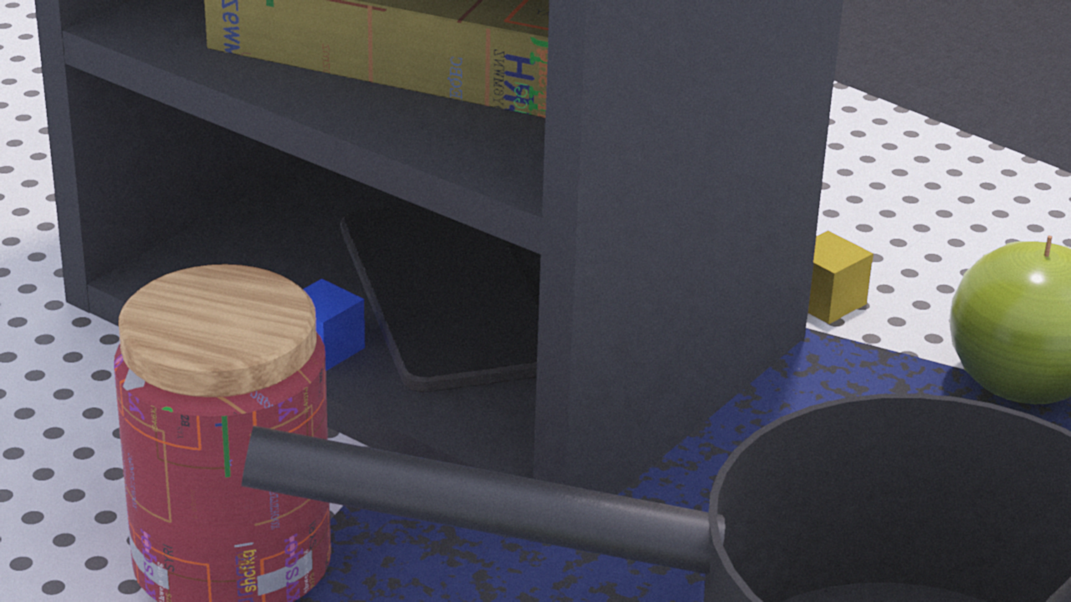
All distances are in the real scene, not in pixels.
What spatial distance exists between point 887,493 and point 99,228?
16.05 inches

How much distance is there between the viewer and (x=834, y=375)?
1020 mm

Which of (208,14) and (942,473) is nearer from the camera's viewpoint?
(942,473)

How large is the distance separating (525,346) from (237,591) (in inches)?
8.13

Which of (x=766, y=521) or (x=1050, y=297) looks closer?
(x=766, y=521)

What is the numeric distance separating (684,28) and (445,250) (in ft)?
0.83

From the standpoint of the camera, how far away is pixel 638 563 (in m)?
0.90

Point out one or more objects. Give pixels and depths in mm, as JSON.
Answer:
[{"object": "block", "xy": [838, 278], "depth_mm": 1048}]

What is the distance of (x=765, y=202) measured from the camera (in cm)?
95.8

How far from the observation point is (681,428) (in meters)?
0.97

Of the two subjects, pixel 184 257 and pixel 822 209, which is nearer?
pixel 184 257

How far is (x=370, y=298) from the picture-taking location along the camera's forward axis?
102.8 cm

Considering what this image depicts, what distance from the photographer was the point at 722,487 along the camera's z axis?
78.9cm

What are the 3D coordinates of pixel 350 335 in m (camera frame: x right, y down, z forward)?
(-0.085, 0.016, 0.987)

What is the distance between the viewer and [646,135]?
0.85 m

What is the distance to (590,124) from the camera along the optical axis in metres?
0.81

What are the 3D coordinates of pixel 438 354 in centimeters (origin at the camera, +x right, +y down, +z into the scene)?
(-4.5, 2.5, 98.1)

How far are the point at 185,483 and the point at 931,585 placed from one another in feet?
1.01
